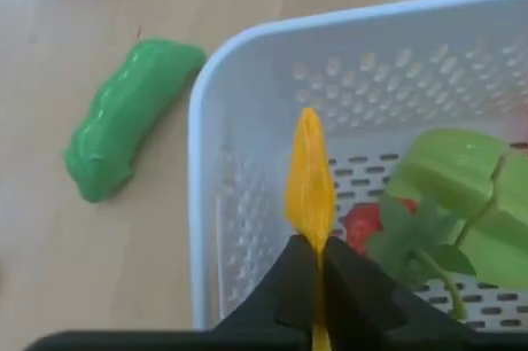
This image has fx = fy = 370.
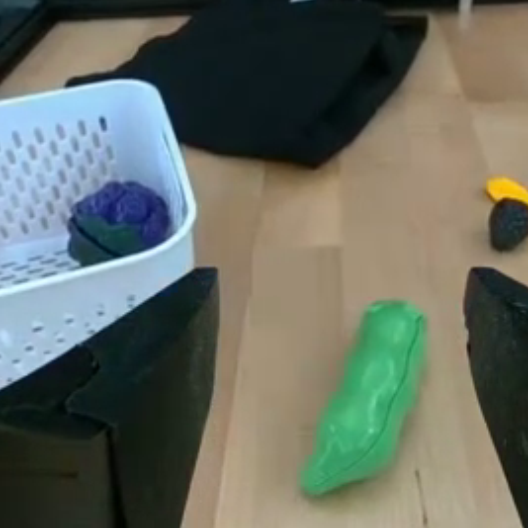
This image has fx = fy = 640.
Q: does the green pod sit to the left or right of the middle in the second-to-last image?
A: Left
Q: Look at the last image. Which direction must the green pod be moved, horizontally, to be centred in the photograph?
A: Left
